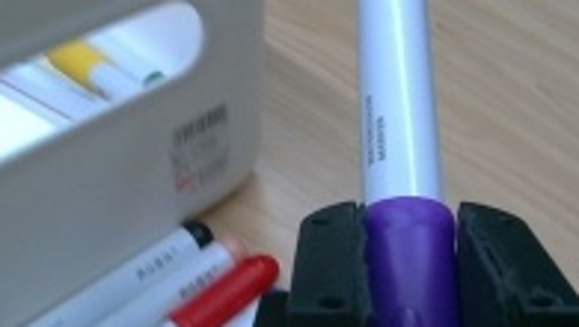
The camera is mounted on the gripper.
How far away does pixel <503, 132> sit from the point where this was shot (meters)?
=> 0.328 m
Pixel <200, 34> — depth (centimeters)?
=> 21.1 cm
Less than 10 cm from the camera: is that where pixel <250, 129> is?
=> no
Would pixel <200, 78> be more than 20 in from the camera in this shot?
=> no
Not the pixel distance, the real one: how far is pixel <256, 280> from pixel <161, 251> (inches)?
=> 1.5 in
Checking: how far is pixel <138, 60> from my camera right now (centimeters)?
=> 32.6 cm
